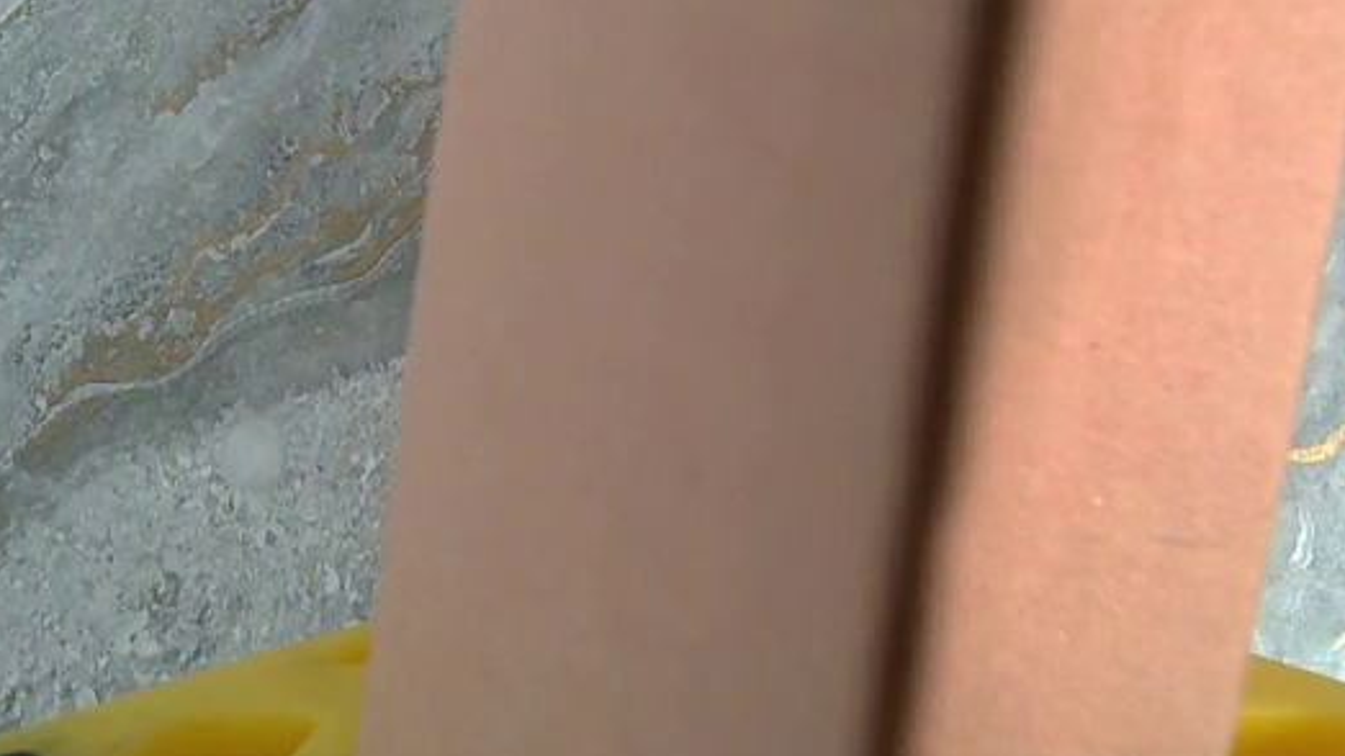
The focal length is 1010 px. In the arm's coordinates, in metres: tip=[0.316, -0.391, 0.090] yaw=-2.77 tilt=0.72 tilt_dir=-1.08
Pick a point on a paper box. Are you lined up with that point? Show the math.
Paper box: at (911, 255)
Spot straight below the gripper: (757, 661)
Gap right in the picture ≈ 0.013 m
Gap up in the picture ≈ 0.022 m
Picture right, in the arm's axes = (cos(yaw), sin(yaw)) = (cos(-2.77), sin(-2.77)) = (-0.932, -0.363)
Picture up, in the arm's axes = (-sin(yaw), cos(yaw)) = (0.363, -0.932)
Move = gap right × picture right + gap up × picture up = 0.013 × (-0.932, -0.363) + 0.022 × (0.363, -0.932) = (-0.004, -0.025) m
Goal = tip + move = (0.316, -0.391) + (-0.004, -0.025) = (0.312, -0.416) m
Distance to move = √((-0.004)² + (-0.025)²) = 0.025 m
Lined up (within 0.02 m)? 0.025 ≥ 0.02, so no
